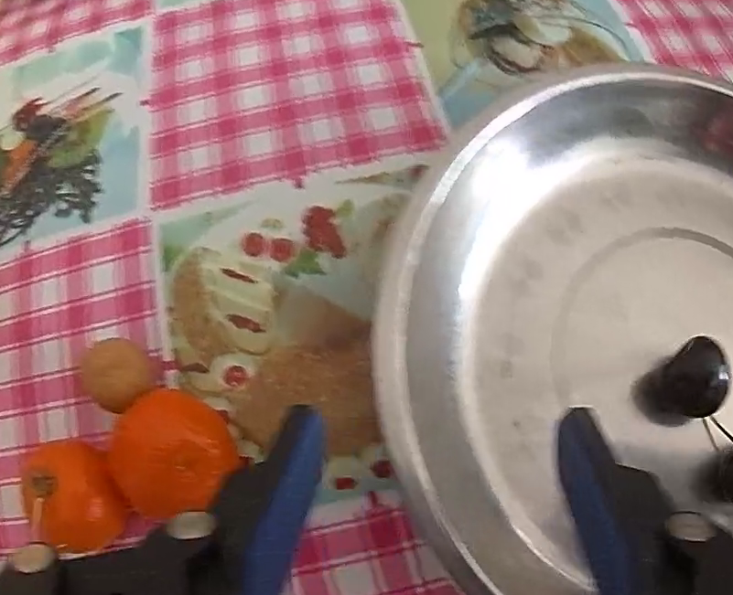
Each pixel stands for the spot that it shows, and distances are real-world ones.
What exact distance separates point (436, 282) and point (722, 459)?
12.4 cm

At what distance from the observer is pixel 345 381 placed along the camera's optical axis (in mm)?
187

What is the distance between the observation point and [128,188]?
218 mm

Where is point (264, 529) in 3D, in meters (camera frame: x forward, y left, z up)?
(0.082, 0.017, -0.036)

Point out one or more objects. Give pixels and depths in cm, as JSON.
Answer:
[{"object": "oranges", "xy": [174, 453], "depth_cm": 14.8}]

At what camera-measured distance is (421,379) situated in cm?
16.2

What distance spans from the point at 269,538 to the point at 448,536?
0.227 ft

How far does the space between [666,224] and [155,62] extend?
245mm

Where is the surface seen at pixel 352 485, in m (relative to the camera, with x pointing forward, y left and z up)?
(0.174, 0.005, -0.061)

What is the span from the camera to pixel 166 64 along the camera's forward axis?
242 millimetres

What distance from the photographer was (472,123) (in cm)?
18.2

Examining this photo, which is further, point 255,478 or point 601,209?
point 601,209

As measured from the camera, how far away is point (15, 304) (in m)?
0.200

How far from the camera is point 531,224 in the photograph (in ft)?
0.665

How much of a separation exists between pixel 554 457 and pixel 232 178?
0.159 meters

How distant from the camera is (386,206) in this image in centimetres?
20.9

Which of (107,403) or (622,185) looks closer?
(107,403)

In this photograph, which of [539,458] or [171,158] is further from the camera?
[171,158]
